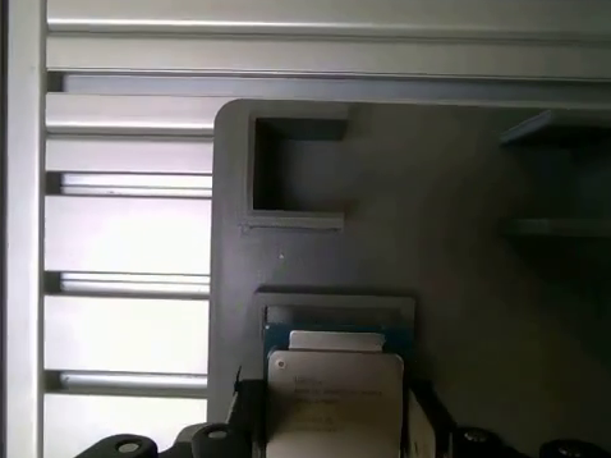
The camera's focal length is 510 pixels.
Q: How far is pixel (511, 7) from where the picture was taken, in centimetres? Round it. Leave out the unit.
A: 20
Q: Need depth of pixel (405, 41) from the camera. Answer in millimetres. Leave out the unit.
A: 197
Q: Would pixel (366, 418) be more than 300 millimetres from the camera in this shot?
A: No.
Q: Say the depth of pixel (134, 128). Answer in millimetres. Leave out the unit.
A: 198
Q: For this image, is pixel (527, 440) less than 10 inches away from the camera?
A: Yes.
